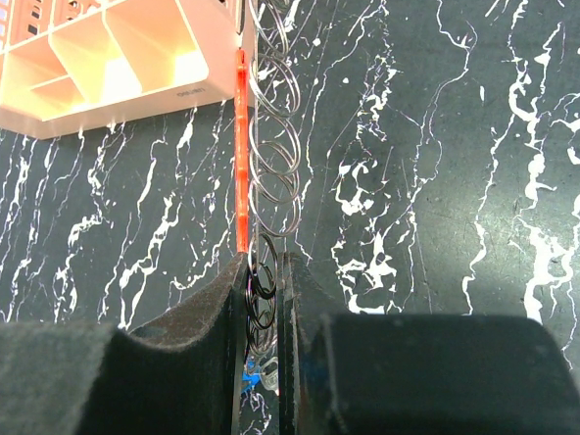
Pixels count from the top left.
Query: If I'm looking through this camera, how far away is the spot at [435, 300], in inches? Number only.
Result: 10.2
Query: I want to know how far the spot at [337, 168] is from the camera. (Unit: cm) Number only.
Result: 30.4
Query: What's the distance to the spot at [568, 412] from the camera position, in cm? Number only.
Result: 3.0
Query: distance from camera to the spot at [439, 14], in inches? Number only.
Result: 11.1
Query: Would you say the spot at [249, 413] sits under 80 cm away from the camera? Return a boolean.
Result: True
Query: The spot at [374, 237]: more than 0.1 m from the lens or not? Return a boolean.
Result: True
